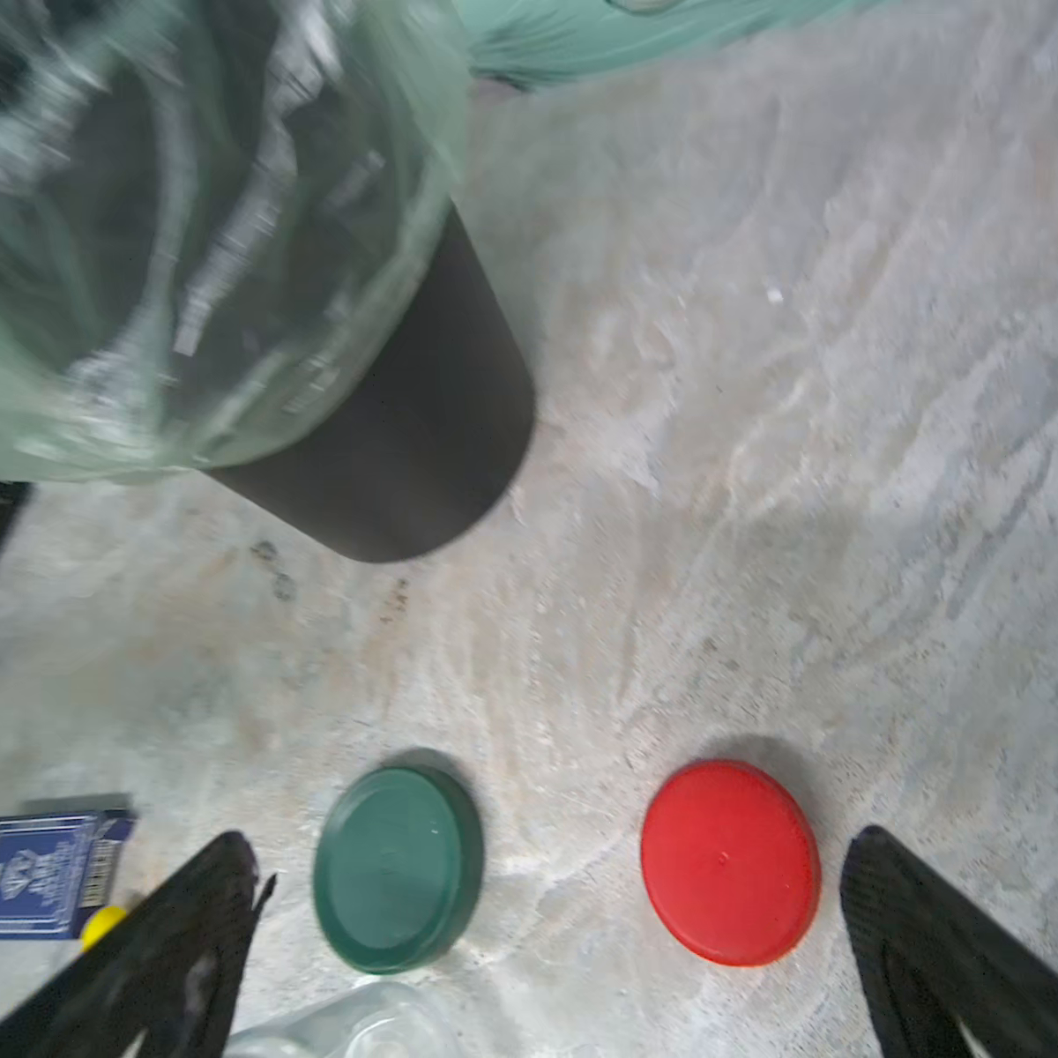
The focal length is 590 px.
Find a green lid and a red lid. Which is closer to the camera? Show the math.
Green lid: at (400, 853), depth ~ 27.8 cm
Red lid: at (729, 857), depth ~ 23.0 cm
Compare the depths: 23.0 < 27.8
Closer to the camera: red lid
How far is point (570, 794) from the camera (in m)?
0.28
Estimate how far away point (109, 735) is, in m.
0.37
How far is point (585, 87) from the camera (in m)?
0.49
